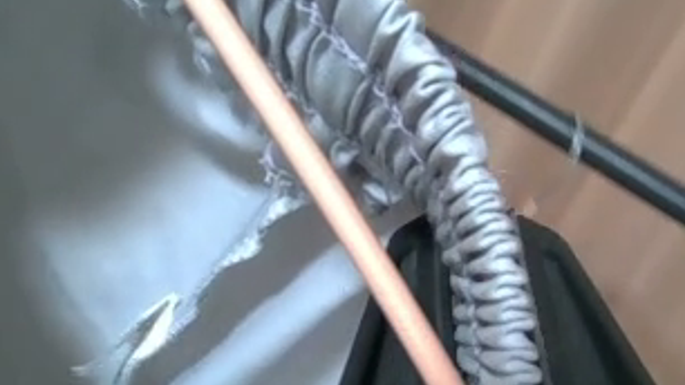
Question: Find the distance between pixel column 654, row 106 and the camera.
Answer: 0.687 meters.

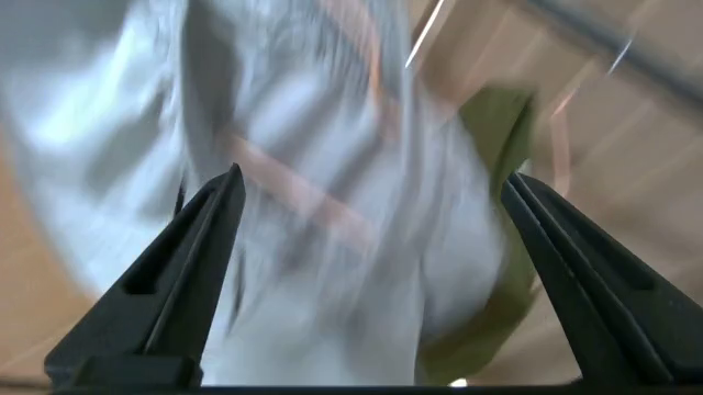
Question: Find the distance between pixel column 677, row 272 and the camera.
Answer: 0.691 meters.

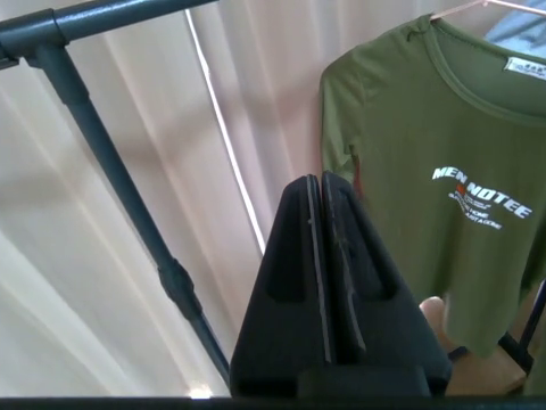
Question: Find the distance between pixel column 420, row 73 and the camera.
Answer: 0.458 meters.

